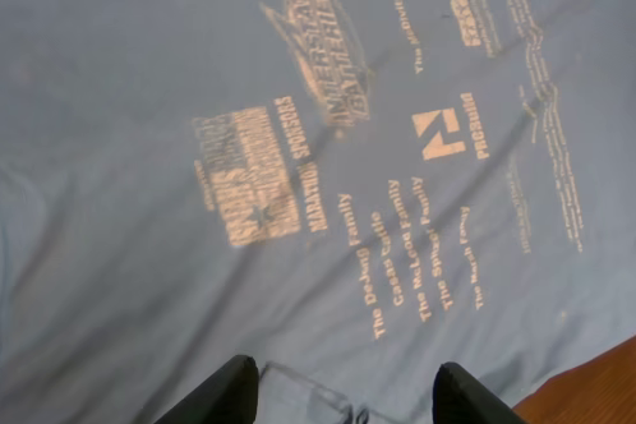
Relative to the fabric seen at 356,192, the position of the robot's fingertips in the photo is lower.
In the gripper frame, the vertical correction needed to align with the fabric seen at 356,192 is 1.4 inches down.
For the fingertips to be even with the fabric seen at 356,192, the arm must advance 8.4 inches.
